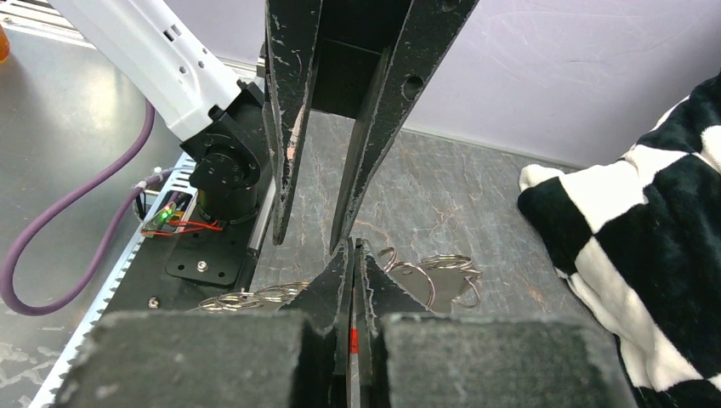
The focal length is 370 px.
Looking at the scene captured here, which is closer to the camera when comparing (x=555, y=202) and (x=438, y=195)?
(x=555, y=202)

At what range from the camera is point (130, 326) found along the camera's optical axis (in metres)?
0.033

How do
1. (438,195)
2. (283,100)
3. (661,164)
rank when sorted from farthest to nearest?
(438,195), (661,164), (283,100)

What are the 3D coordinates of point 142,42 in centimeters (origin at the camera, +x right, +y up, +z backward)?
(-16.0, 12.1, -27.0)

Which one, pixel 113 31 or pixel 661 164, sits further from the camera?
pixel 661 164

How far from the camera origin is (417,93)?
0.144m

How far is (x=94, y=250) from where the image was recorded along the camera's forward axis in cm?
36.4

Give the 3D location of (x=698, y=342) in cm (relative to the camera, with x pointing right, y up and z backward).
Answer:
(30.8, -12.5, -33.1)

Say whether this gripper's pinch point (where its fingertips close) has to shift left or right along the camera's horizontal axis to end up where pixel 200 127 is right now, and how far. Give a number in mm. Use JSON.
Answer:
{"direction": "left", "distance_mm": 130}

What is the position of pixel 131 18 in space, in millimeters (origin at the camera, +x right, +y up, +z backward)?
(-164, 135, -262)

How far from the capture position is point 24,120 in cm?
44.6

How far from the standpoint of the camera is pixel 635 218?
378 mm

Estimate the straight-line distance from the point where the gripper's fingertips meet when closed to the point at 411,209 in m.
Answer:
0.353

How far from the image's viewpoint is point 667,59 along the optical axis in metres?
0.563

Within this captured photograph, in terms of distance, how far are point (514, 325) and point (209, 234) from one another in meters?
0.399

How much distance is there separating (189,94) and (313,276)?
216 millimetres

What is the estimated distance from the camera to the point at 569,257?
455mm

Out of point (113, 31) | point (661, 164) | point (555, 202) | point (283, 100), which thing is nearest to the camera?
point (283, 100)

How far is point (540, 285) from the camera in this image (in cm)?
45.9

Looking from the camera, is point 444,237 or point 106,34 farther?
point 444,237

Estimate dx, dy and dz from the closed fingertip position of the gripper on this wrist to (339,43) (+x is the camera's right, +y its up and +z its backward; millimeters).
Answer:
(-6, 84, -3)

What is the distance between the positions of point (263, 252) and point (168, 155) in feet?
0.611

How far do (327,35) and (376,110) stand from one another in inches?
1.50

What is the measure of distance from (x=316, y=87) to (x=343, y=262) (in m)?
0.097

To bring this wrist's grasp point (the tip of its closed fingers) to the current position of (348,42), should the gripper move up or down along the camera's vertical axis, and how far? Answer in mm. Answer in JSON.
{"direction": "up", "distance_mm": 84}

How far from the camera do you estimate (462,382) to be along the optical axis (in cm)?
3.0

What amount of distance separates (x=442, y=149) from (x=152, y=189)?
0.420m
